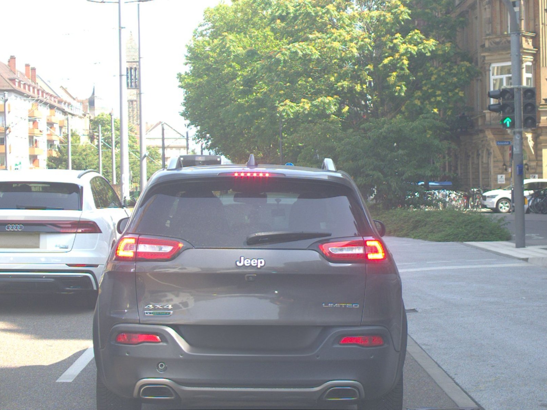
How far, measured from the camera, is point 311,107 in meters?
62.0

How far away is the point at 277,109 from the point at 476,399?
62851 millimetres

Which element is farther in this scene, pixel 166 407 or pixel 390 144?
pixel 390 144

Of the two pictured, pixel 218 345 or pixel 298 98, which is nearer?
pixel 218 345

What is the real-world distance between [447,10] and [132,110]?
29394mm

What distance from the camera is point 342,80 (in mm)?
64535

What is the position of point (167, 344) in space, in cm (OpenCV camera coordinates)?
(-56, 73, 617)

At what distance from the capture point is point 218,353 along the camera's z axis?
20.7 ft

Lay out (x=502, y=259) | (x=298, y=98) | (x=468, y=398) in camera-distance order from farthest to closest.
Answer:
(x=298, y=98) → (x=502, y=259) → (x=468, y=398)

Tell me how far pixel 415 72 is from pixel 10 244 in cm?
5131

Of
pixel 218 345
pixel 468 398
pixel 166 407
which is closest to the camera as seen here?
pixel 218 345

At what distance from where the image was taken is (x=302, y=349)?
6.34 meters

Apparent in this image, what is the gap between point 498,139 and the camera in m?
63.1

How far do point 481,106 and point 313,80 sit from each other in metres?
9.99

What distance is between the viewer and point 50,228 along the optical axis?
12956mm

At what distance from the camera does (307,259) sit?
633 cm

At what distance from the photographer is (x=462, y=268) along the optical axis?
1895cm

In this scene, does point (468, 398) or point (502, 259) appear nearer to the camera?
point (468, 398)

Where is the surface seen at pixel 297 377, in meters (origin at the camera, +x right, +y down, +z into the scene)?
(0.13, 0.91, 6.26)

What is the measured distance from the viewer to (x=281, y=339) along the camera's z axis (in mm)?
6362

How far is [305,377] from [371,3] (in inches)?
2353

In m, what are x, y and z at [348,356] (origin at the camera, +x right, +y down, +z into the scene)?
(0.40, 0.81, 6.31)

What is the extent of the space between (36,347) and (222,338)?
486 cm
